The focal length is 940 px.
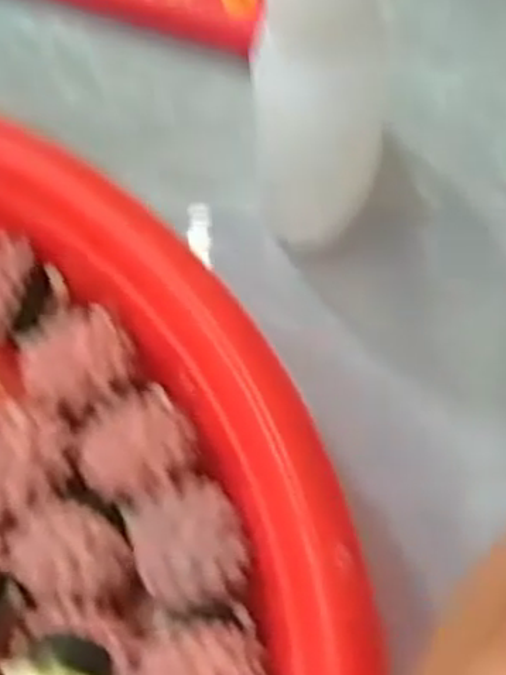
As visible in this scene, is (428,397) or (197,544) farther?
(428,397)

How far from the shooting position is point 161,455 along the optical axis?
0.16 m

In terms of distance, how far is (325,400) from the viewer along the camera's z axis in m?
0.17

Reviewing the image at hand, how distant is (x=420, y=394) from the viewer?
0.17 m

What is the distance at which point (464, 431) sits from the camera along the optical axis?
0.17 m

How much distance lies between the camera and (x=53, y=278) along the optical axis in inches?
7.01

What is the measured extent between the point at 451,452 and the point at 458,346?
2.2 centimetres

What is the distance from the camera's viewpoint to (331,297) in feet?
0.60

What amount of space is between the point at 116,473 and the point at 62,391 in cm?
1.7

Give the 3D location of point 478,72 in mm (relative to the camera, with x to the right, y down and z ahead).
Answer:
(47, -55, 199)

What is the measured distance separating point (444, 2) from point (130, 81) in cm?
7.0

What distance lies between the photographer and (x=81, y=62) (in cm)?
21.0

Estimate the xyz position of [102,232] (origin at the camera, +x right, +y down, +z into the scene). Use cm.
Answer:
(-2.6, -1.8, 16.6)

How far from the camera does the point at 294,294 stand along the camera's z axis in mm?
184

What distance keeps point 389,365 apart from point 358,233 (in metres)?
0.03

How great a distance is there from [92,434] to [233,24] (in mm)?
94

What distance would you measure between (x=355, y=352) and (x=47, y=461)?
6.1 centimetres

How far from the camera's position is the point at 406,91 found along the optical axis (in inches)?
7.71

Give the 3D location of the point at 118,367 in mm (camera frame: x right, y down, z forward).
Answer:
(-23, 5, 165)
